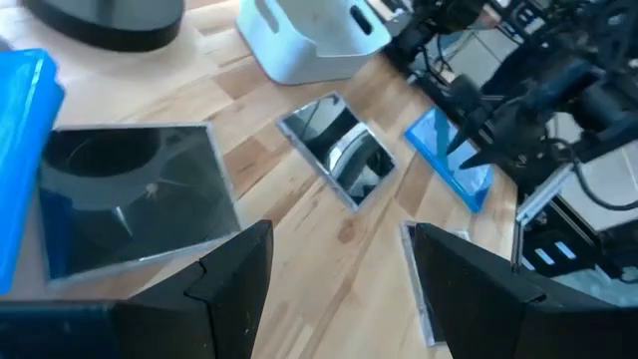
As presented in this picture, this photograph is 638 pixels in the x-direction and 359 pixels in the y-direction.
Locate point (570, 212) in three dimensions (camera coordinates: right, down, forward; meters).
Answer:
(0.549, 0.066, 0.704)

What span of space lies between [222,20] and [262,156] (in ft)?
0.712

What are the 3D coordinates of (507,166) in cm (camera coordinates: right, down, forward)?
(38.8, -3.5, 66.8)

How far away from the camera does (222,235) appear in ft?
0.962

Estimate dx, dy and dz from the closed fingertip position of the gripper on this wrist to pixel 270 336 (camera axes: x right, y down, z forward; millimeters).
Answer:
(-53, 111, 163)

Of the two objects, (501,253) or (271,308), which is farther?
(501,253)

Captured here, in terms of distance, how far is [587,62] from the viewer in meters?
0.371

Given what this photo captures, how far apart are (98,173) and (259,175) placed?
0.144 meters

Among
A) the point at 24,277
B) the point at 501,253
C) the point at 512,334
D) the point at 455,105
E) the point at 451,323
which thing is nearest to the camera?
the point at 512,334

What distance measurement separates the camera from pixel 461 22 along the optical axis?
55.1cm

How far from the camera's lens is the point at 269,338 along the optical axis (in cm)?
27.2

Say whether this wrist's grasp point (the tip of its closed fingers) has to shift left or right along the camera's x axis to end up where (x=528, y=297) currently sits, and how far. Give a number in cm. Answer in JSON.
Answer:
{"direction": "right", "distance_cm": 2.8}

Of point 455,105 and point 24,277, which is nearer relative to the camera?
point 24,277

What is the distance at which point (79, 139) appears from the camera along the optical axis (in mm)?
269

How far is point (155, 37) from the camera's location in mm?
342

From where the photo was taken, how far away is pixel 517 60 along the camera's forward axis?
60.8 centimetres

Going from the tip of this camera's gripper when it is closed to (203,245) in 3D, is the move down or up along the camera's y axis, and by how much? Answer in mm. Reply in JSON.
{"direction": "down", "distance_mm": 36}

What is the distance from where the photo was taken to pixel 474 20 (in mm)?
550

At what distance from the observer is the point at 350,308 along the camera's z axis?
32.5cm

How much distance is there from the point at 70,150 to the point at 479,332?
31.2 centimetres

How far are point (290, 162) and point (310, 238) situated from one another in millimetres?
94

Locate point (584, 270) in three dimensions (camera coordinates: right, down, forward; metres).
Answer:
(0.586, 0.196, 0.711)

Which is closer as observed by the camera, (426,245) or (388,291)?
(426,245)

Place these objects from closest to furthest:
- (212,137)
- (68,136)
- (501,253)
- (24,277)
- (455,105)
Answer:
1. (24,277)
2. (68,136)
3. (212,137)
4. (501,253)
5. (455,105)

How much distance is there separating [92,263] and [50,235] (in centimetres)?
3.4

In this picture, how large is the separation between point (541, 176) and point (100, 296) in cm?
73.4

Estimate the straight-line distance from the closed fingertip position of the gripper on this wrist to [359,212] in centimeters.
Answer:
28.9
